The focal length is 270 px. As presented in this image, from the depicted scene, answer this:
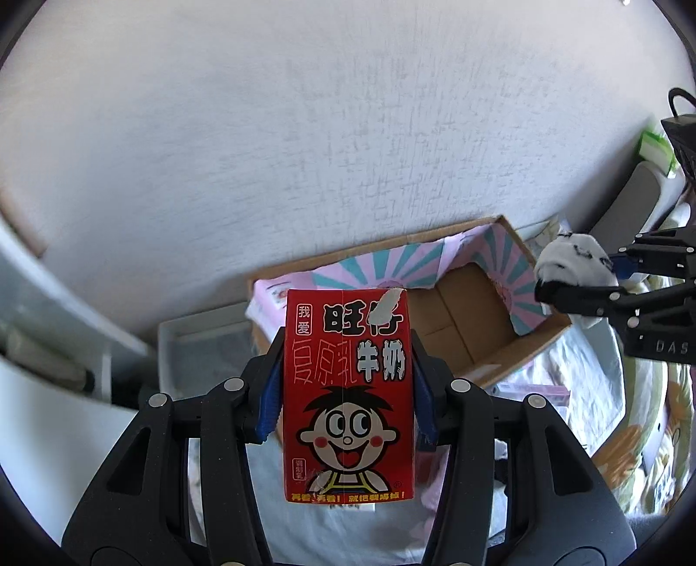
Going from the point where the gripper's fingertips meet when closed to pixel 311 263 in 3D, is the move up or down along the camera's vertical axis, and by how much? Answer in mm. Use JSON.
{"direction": "up", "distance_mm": 50}

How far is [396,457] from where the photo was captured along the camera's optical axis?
76 millimetres

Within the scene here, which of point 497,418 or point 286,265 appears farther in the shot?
point 286,265

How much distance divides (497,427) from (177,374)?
352 millimetres

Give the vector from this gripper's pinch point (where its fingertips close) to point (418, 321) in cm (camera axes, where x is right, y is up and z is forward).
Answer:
(9.1, -2.2, 20.4)

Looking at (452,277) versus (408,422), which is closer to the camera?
(408,422)

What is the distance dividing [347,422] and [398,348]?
3.3cm

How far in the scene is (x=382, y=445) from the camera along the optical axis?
0.08 m

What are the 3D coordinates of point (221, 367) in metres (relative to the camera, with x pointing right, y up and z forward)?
(-0.157, -0.112, 0.296)

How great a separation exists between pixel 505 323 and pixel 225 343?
379 mm

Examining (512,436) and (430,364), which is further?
(430,364)

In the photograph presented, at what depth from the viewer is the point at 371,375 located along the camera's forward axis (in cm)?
9.1

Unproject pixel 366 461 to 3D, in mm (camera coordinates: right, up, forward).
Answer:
(6, -62, 76)

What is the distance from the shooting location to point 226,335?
1.040 feet

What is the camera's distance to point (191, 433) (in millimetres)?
62

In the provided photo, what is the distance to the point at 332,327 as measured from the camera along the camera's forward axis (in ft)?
0.33

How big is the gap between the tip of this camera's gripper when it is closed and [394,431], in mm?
56

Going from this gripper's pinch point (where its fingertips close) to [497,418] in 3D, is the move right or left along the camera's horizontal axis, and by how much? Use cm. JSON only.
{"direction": "right", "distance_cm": 4.6}

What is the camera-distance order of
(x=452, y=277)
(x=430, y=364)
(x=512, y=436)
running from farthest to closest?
1. (x=452, y=277)
2. (x=430, y=364)
3. (x=512, y=436)

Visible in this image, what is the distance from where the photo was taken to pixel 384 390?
88 millimetres

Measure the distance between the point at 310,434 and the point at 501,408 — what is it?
6.3cm

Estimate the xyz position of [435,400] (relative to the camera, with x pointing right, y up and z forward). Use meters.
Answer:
(0.026, -0.036, 0.071)

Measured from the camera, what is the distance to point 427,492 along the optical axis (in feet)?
0.73

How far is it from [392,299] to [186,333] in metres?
0.32

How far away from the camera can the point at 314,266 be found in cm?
27.1

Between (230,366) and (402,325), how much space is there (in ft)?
0.90

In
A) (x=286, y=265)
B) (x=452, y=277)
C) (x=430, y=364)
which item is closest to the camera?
(x=430, y=364)
